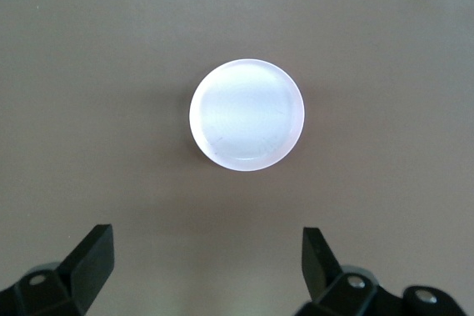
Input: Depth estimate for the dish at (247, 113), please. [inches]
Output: 21.0 in
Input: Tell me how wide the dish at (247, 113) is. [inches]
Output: 7.3 in
